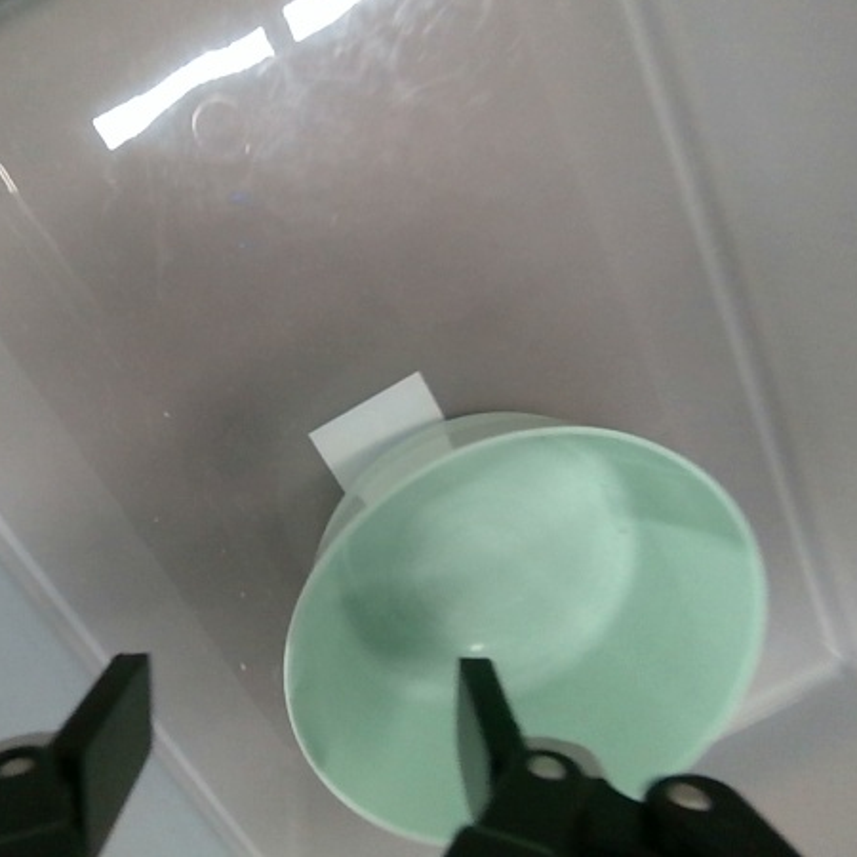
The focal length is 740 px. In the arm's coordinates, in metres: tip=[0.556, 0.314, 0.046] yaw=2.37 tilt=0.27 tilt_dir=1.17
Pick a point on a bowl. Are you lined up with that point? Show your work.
Bowl: at (555, 574)
Where the gripper would land: (300, 627)
Offset right in the image ≈ 0.078 m
Offset up in the image ≈ -0.010 m, after correcting for the viewing angle (in raw pixels, the point is above the landing spot)
Image right, in the arm's axes = (cos(yaw), sin(yaw)) = (cos(2.37), sin(2.37)) = (-0.717, 0.697)
Image up, in the arm's axes = (-sin(yaw), cos(yaw)) = (-0.697, -0.717)
Move = offset right · image right + offset up · image up = 0.078 · (-0.717, 0.697) + (-0.010) · (-0.697, -0.717) = (-0.049, 0.062) m
Goal = tip + move = (0.556, 0.314) + (-0.049, 0.062) = (0.507, 0.376) m
Length of the move = √((-0.049)² + 0.062²) = 0.079 m
Lined up (within 0.02 m)? 0.079 ≥ 0.02, so no
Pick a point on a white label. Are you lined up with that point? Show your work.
White label: at (374, 423)
Where the gripper would land: (300, 627)
Offset right in the image ≈ 0.023 m
Offset up in the image ≈ 0.042 m
Image right, in the arm's axes = (cos(yaw), sin(yaw)) = (cos(2.37), sin(2.37)) = (-0.717, 0.697)
Image up, in the arm's axes = (-sin(yaw), cos(yaw)) = (-0.697, -0.717)
Move = offset right · image right + offset up · image up = 0.023 · (-0.717, 0.697) + 0.042 · (-0.697, -0.717) = (-0.046, -0.014) m
Goal = tip + move = (0.556, 0.314) + (-0.046, -0.014) = (0.510, 0.300) m
Length of the move = √((-0.046)² + (-0.014)²) = 0.048 m
Lined up (within 0.02 m)? 0.048 ≥ 0.02, so no
